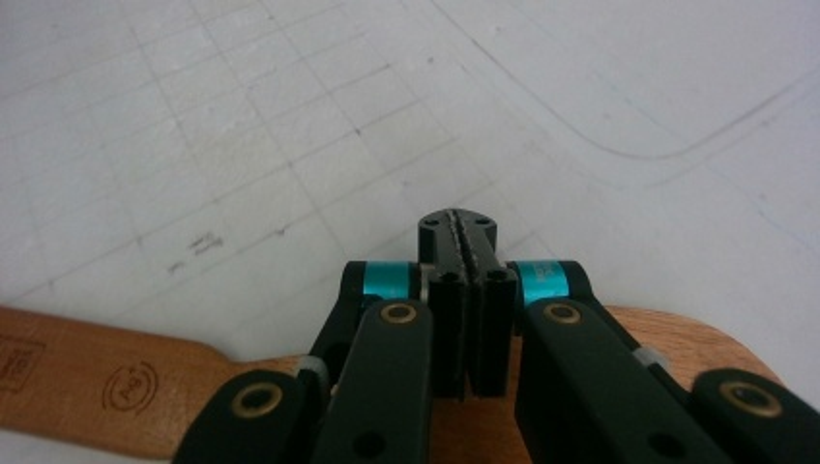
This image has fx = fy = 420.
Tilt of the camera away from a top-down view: 25°
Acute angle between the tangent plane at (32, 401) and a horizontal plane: 1°
